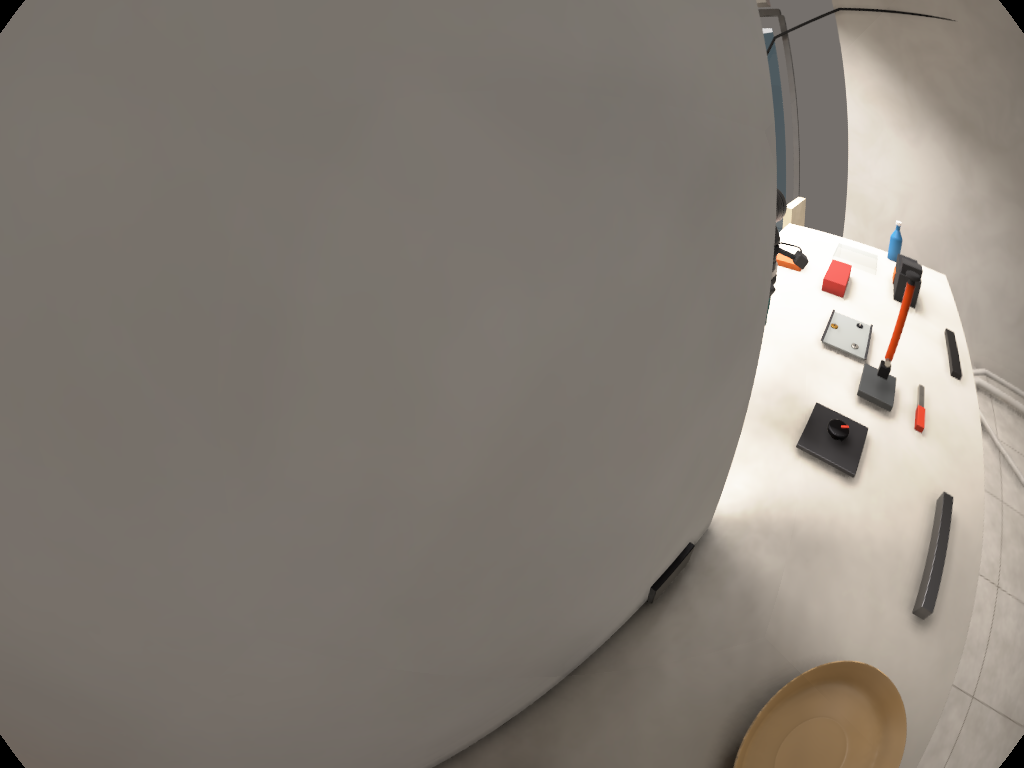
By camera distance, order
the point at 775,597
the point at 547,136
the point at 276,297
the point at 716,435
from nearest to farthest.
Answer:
the point at 276,297 < the point at 547,136 < the point at 716,435 < the point at 775,597

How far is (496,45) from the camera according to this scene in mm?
70

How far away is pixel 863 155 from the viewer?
1.558 meters

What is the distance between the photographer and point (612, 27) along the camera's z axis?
85 millimetres

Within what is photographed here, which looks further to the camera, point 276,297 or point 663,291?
point 663,291

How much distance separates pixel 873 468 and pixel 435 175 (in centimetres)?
85.0

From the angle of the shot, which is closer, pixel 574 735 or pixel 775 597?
pixel 574 735

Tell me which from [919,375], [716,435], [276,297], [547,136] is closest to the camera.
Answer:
[276,297]

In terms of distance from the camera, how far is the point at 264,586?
8.8 centimetres

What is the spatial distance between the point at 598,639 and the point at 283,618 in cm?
41.8

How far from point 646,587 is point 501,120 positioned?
49.0cm

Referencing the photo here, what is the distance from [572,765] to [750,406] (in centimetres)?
73.3

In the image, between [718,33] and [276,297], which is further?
[718,33]

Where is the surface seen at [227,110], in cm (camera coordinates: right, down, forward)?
(-5.6, -5.4, 4.4)

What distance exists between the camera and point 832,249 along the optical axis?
123.1 centimetres

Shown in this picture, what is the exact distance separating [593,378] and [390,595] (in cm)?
11.8

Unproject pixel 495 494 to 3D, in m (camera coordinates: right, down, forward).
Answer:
(-0.006, 0.042, 0.138)

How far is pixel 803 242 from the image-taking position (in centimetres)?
133.0

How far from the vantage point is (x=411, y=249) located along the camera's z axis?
0.273 feet

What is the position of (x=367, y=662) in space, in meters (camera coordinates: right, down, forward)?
(-0.068, 0.130, 0.132)

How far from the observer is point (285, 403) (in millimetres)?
77

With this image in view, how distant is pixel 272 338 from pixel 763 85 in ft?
1.050

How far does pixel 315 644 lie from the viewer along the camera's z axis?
0.357 ft
